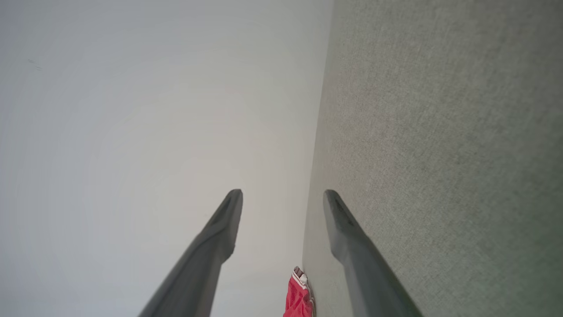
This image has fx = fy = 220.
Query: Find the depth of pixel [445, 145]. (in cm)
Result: Maybe 12.3cm.
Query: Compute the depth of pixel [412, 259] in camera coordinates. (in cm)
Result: Approximately 15.9cm.
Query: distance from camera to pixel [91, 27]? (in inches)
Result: The depth is 16.4in.
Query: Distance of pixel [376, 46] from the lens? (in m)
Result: 0.183m from the camera.
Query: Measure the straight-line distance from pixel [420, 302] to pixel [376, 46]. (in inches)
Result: Looks like 8.0in.
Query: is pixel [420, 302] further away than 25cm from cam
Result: Nope
